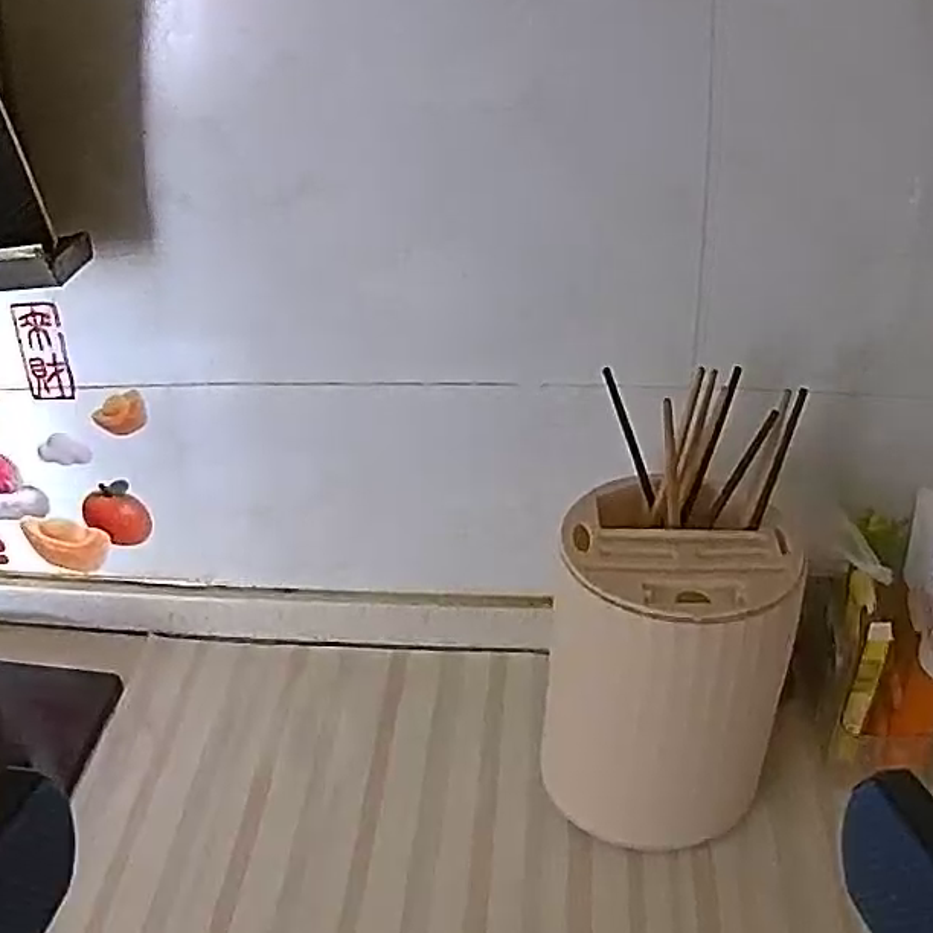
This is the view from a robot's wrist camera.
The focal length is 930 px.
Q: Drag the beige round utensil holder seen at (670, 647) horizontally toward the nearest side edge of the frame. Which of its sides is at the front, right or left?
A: right
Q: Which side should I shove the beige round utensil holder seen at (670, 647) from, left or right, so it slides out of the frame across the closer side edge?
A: left
